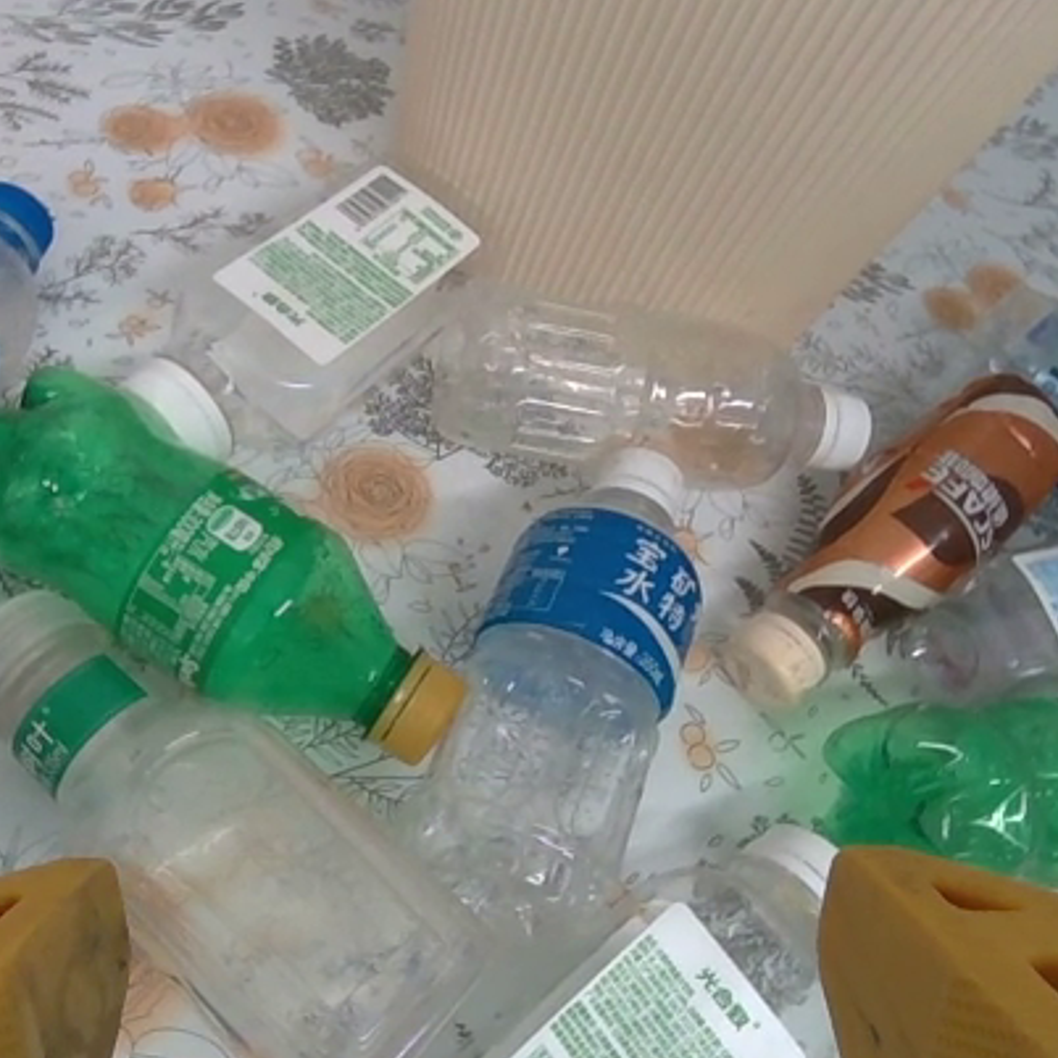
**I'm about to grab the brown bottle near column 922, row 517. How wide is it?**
5.2 cm

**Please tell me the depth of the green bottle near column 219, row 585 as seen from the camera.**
28.0 cm

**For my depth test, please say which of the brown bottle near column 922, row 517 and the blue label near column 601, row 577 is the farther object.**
the brown bottle

